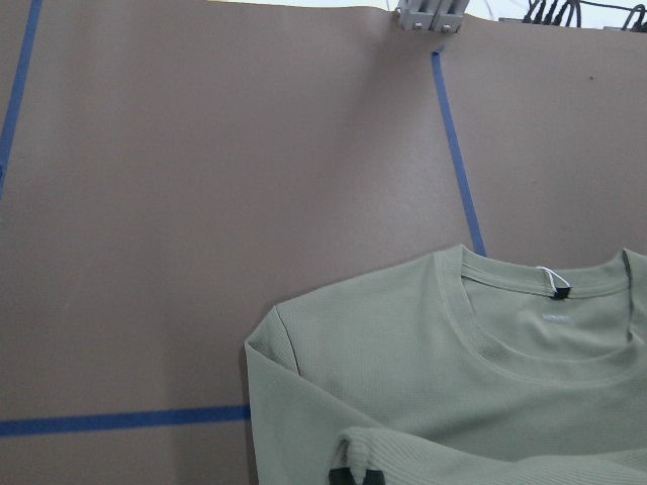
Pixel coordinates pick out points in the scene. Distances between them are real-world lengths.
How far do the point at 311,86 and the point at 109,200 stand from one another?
21.7 centimetres

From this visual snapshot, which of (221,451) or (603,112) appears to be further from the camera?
(603,112)

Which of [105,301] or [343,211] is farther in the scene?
[343,211]

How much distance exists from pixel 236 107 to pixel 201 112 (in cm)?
3.2

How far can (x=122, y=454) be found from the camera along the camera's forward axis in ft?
1.018

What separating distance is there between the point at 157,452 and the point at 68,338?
0.337ft

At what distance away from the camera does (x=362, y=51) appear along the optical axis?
0.490m

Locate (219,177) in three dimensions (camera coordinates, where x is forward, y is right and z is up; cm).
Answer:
(40.5, -9.0, 5.9)

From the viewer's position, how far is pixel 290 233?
39.3 centimetres

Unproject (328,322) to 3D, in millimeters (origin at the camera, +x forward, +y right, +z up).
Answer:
(365, 3, -60)

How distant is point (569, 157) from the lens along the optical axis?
474 millimetres

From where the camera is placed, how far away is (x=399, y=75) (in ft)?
1.588

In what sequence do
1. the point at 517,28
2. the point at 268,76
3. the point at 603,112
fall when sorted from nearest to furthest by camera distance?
the point at 268,76, the point at 603,112, the point at 517,28

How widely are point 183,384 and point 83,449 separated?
0.073 m

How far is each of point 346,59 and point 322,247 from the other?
8.42 inches

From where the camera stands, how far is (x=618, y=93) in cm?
52.3

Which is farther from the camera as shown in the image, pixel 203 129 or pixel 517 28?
pixel 517 28

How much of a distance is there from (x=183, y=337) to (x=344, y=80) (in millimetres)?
292

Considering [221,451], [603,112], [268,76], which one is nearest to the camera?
[221,451]

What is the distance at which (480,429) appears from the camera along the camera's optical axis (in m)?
0.347

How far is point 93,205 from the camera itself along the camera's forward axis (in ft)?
1.243

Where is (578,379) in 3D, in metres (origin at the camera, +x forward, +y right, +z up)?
(0.375, 0.204, -0.107)

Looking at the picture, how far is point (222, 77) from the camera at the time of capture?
45.0cm
